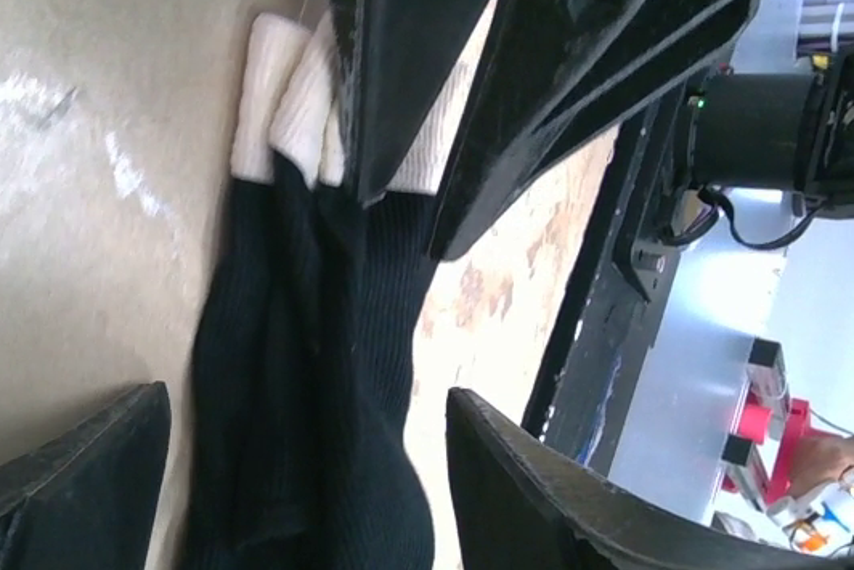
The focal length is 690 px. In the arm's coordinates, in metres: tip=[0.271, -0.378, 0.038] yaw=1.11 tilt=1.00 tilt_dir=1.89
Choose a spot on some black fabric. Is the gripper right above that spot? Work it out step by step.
Black fabric: at (309, 541)
Going straight down, the gripper lands at: (246, 377)
Gap right in the image ≈ 0.008 m
Gap up in the image ≈ -0.042 m
Image right, in the arm's axes = (cos(yaw), sin(yaw)) = (cos(1.11), sin(1.11)) = (0.445, 0.896)
Image up, in the arm's axes = (-sin(yaw), cos(yaw)) = (-0.896, 0.445)
Move = gap right × image right + gap up × image up = 0.008 × (0.445, 0.896) + (-0.042) × (-0.896, 0.445) = (0.041, -0.012) m
Target = tip + move = (0.271, -0.378) + (0.041, -0.012) = (0.312, -0.390) m
Distance to move = √(0.041² + (-0.012)²) = 0.043 m
Lined up (within 0.02 m)? 0.043 ≥ 0.02, so no
